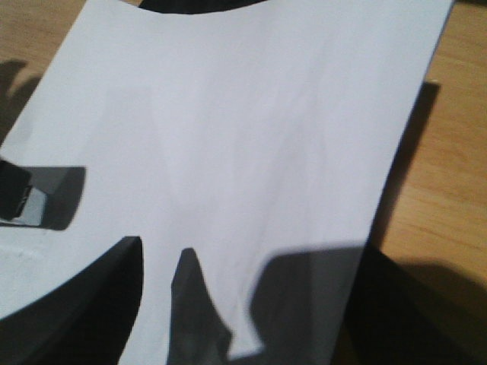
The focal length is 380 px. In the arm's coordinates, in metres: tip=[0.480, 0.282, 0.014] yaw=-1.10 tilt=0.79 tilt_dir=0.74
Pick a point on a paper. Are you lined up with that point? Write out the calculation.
Paper: at (233, 134)
Where the gripper would land, going straight down: (256, 272)
Gap right in the picture ≈ -0.011 m
Gap up in the picture ≈ 0.060 m
Picture right, in the arm's axes = (cos(yaw), sin(yaw)) = (cos(-1.10), sin(-1.10)) = (0.454, -0.891)
Picture up, in the arm's axes = (-sin(yaw), cos(yaw)) = (0.891, 0.454)
Move = gap right · picture right + gap up · picture up = -0.011 · (0.454, -0.891) + 0.060 · (0.891, 0.454) = (0.048, 0.037) m
Target = tip + move = (0.480, 0.282) + (0.048, 0.037) = (0.528, 0.319) m
Length of the move = √(0.048² + 0.037²) = 0.061 m
Lined up (within 0.02 m)? 0.061 ≥ 0.02, so no
